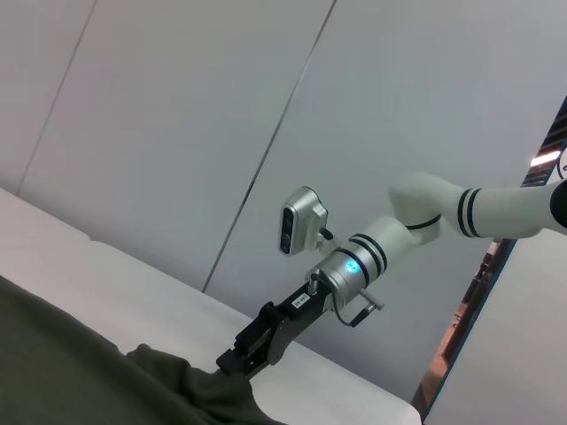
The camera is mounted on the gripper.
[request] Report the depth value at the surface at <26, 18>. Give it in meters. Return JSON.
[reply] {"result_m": 0.914}
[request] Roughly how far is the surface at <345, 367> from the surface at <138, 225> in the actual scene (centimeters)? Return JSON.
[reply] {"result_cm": 40.8}
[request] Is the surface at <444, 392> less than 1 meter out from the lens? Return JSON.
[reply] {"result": false}
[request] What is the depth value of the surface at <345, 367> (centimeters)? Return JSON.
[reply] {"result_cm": 84.6}
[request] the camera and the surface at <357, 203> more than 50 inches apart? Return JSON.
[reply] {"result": false}
